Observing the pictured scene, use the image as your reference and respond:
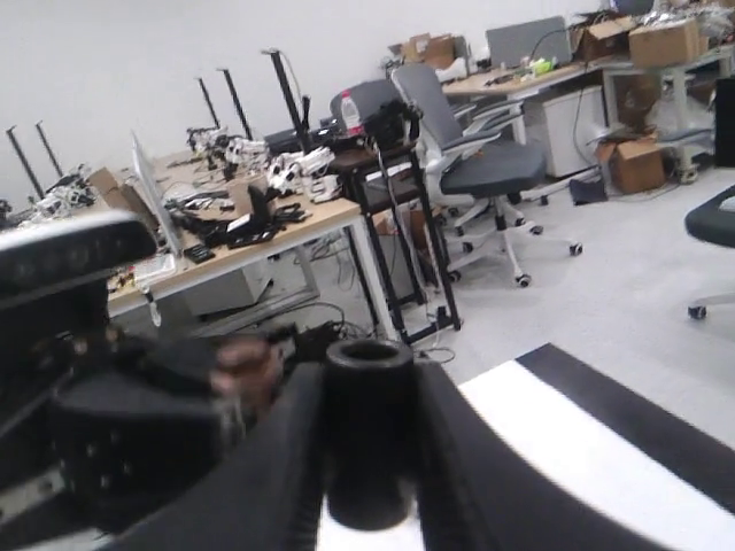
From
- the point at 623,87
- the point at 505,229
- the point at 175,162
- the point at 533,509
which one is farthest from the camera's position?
the point at 175,162

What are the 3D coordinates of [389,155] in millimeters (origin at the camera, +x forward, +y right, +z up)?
(2132, 83, 356)

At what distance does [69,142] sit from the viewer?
13.778ft

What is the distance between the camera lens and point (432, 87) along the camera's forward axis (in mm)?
2704

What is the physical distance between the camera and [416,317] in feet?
8.41

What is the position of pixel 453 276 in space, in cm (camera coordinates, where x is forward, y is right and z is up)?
(285.7, 43.2, -13.5)

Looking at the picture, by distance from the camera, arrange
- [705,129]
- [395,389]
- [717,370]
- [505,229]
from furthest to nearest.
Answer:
[505,229] → [705,129] → [717,370] → [395,389]

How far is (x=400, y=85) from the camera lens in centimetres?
246.5

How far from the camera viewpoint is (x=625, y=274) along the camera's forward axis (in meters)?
2.44

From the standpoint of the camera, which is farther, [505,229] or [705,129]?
[505,229]

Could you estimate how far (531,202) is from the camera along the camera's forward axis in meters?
3.56

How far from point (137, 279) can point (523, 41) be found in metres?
3.01

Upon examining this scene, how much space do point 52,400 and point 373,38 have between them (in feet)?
15.88

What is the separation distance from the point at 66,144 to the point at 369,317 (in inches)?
115.37

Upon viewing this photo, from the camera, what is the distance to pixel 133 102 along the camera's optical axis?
13.962ft

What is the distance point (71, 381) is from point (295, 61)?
4.64 meters

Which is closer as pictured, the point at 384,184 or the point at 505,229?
the point at 384,184

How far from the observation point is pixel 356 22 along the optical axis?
15.050 ft

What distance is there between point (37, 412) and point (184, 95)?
454.1 centimetres

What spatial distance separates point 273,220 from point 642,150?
2.25 metres

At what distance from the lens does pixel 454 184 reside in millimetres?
2624

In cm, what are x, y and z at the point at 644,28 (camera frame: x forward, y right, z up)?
(309.5, 150.9, 120.7)
